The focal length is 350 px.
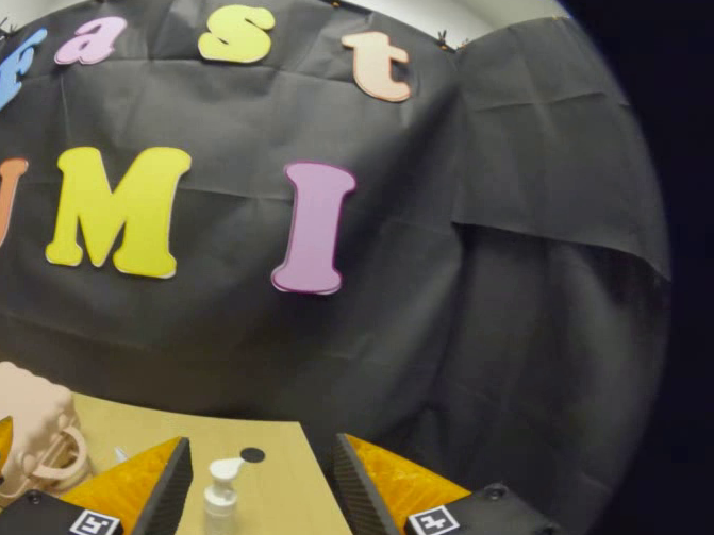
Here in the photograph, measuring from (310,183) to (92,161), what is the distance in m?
0.52

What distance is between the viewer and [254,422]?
2.504 feet

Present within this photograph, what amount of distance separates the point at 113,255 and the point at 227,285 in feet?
0.90

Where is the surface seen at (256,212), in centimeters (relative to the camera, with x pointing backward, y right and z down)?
(-73.0, -20.9, -14.1)

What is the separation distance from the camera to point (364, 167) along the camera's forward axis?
32.82 inches

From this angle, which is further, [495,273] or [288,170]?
[495,273]

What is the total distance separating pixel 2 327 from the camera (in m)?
0.52

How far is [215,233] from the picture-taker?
27.68 inches

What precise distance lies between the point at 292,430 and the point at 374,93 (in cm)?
103.1

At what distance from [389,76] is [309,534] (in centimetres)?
123.9

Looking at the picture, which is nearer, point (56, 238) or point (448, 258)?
point (56, 238)

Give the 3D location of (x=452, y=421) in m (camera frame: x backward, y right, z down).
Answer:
(-0.922, 0.314, 0.489)

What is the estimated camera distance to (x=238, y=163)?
2.378 feet

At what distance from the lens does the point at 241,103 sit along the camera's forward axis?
73.3 centimetres

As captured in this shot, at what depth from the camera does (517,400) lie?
0.80 meters

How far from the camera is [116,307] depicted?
0.63 meters

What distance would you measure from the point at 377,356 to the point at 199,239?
0.55 m

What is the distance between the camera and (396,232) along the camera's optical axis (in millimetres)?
903

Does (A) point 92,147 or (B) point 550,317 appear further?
(B) point 550,317

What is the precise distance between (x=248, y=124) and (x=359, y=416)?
895mm

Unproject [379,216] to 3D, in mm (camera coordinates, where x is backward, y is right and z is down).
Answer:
(-863, 60, -144)
